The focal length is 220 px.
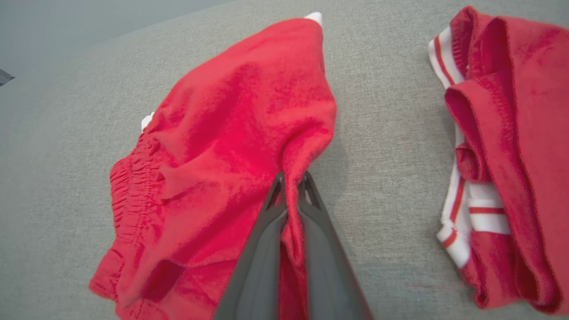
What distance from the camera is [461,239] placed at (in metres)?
0.110

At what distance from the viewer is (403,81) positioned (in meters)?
0.162

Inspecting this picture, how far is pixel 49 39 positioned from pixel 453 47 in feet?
2.981

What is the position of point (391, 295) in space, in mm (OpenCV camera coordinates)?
(59, 74, 117)

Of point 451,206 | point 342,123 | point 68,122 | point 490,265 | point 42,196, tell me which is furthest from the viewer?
point 68,122

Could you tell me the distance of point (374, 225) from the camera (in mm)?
131

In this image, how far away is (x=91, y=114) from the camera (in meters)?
0.236

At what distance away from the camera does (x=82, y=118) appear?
0.238 m

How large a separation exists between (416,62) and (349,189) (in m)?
0.116

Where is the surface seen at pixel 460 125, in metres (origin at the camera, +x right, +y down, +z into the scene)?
(0.101, -0.019, 0.122)

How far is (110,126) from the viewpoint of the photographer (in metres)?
0.219

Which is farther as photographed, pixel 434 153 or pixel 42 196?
pixel 42 196

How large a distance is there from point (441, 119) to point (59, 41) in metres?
0.881

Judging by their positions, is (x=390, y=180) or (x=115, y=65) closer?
(x=390, y=180)

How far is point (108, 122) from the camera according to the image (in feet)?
0.727

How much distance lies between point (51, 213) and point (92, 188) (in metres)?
0.054

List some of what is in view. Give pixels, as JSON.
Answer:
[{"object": "garment", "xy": [231, 124]}]

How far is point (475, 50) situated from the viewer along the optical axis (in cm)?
13.0
